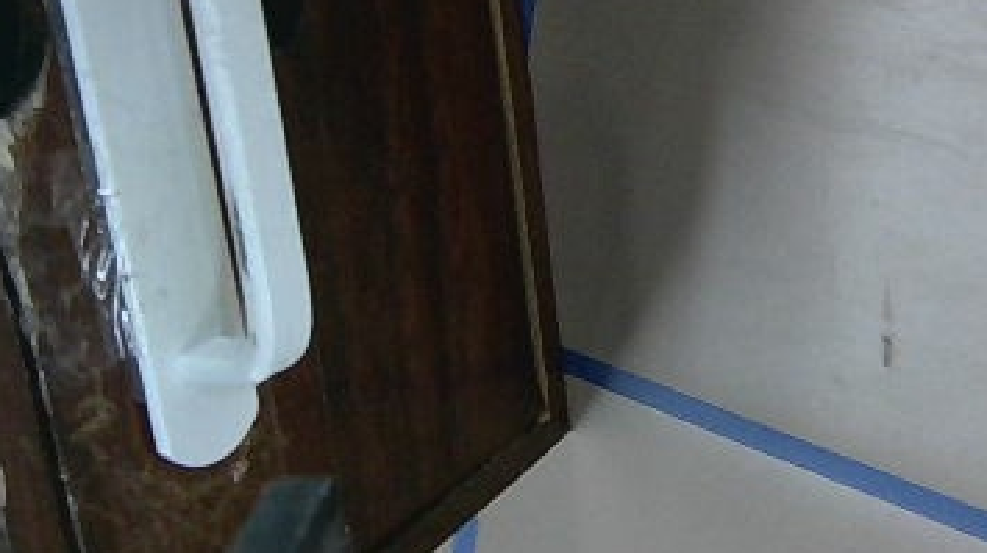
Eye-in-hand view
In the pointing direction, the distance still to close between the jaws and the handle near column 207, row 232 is 13 cm.
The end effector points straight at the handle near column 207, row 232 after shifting 11 cm left and 0 cm up.
